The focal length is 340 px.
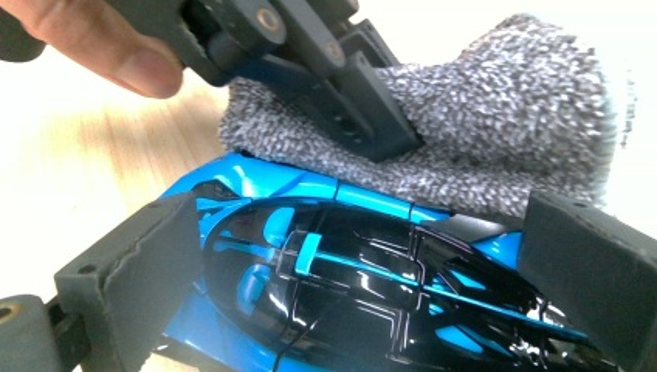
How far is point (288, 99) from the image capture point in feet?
0.305

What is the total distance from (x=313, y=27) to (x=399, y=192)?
5.6 centimetres

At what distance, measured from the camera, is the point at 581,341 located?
0.077 meters

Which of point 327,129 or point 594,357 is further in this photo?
point 327,129

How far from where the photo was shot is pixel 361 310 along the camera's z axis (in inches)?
3.16

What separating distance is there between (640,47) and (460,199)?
0.172m

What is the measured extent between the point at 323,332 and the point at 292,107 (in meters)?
0.068

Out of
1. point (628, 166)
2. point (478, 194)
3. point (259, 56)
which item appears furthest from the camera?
point (628, 166)

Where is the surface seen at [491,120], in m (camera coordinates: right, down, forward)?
(0.045, -0.018, 0.093)

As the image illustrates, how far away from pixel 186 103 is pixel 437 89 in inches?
4.72

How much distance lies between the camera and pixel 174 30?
0.067 metres

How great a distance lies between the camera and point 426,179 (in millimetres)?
106

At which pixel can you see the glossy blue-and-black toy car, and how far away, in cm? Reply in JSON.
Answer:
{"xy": [372, 303], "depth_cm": 8.0}

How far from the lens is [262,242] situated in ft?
0.325

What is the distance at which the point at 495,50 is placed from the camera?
0.097 meters

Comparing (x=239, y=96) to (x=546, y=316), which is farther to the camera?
(x=239, y=96)

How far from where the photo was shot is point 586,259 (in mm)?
65

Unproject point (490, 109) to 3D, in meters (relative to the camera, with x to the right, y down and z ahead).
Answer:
(0.045, -0.021, 0.093)
